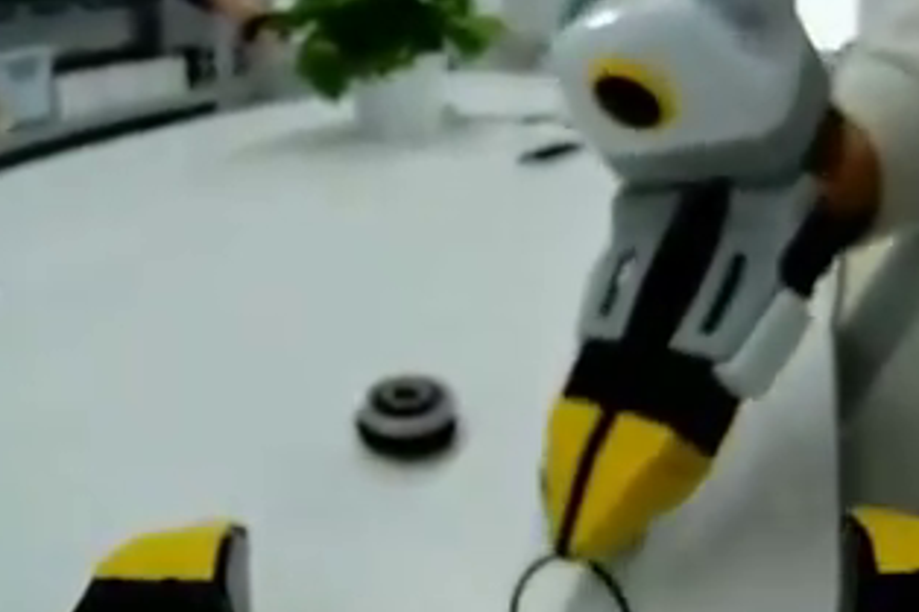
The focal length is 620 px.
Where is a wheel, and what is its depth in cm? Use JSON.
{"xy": [408, 414], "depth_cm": 24.5}
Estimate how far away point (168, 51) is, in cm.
256.5
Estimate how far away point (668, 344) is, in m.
0.191
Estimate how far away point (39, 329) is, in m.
0.318
